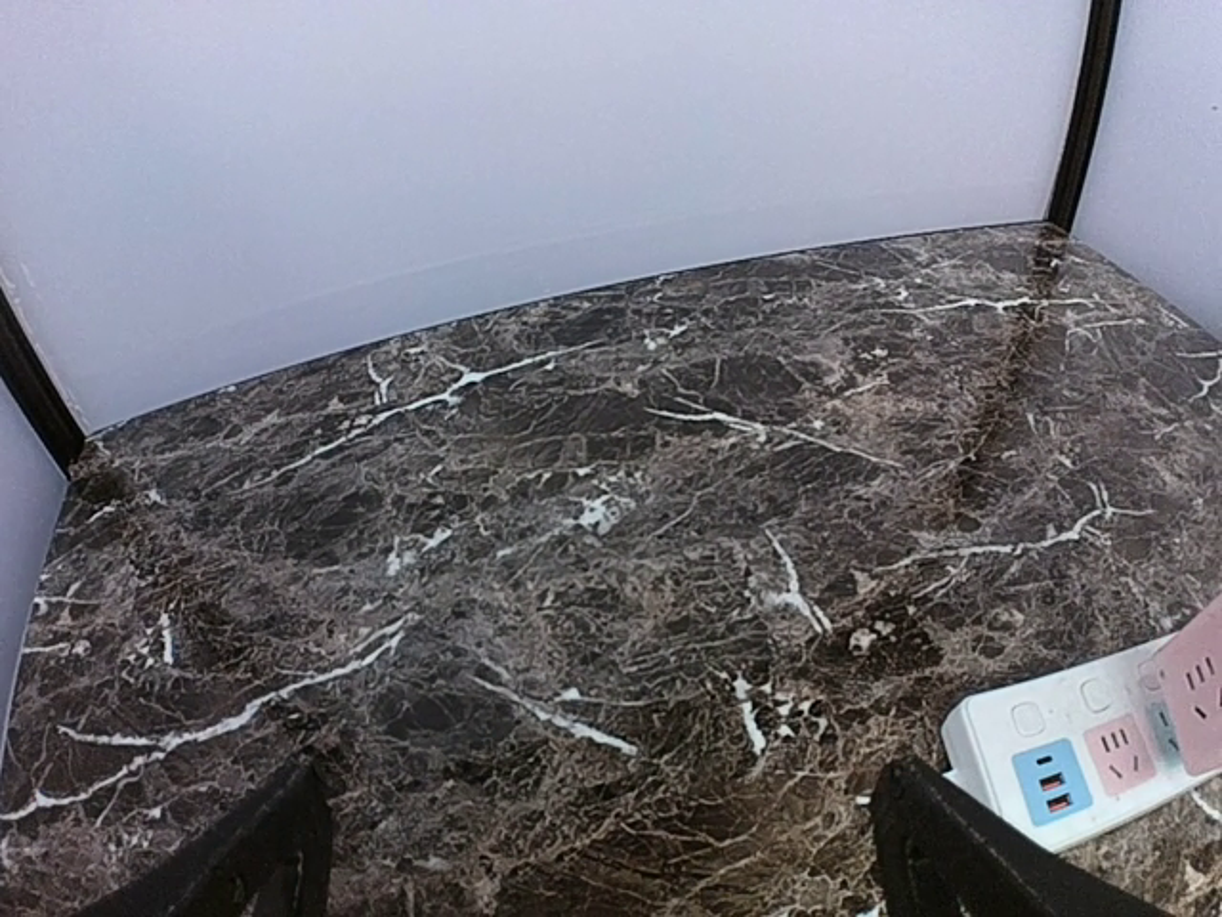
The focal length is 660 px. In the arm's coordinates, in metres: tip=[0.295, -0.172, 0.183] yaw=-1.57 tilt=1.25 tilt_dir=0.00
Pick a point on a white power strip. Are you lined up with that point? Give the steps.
White power strip: pixel (1072, 753)
Where the gripper would land if it went straight down: below the image
Error right in the image ≈ 0.195 m
Error up in the image ≈ 0.037 m
Image right, in the arm's axes = (cos(yaw), sin(yaw)) = (cos(-1.57), sin(-1.57)) = (0.001, -1.000)
Image up, in the arm's axes = (-sin(yaw), cos(yaw)) = (1.000, 0.001)
Move = error right × image right + error up × image up = 0.195 × (0.001, -1.000) + 0.037 × (1.000, 0.001) = (0.037, -0.195) m
Goal = tip + move = (0.295, -0.172) + (0.037, -0.195) = (0.332, -0.367) m
Distance to move = √(0.037² + (-0.195)²) = 0.198 m
Lined up (within 0.02 m)? 0.198 ≥ 0.02, so no
